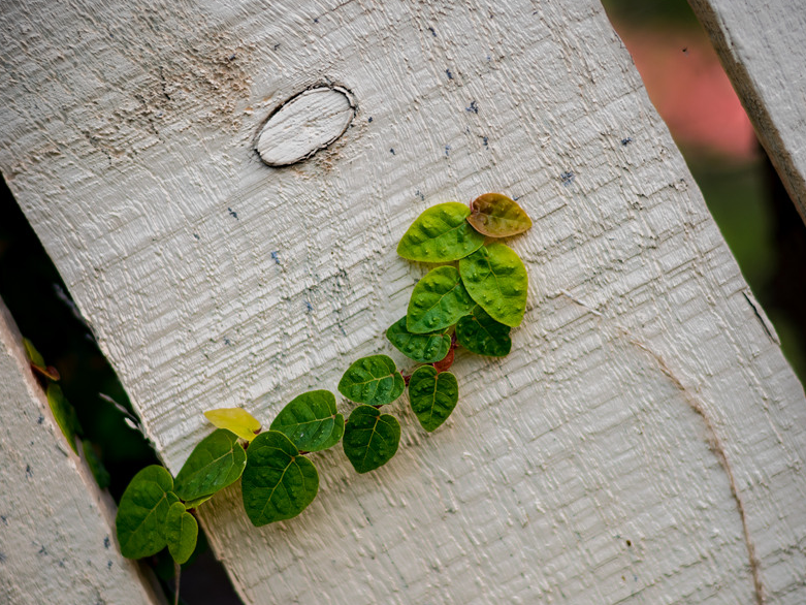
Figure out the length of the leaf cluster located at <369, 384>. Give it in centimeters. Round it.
Approximately 12 centimeters.
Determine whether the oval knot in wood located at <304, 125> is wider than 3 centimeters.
no
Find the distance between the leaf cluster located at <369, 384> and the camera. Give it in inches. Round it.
Close to 5 inches.
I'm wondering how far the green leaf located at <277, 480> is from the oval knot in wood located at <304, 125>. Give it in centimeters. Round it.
They're about 8 centimeters apart.
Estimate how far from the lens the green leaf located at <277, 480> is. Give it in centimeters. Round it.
Around 13 centimeters.
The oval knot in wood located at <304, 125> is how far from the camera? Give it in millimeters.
Depth: 140 millimeters.
